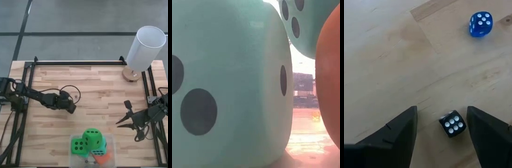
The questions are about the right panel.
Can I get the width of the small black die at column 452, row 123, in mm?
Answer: around 14 millimeters
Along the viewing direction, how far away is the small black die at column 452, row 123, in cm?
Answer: around 9.8 centimeters
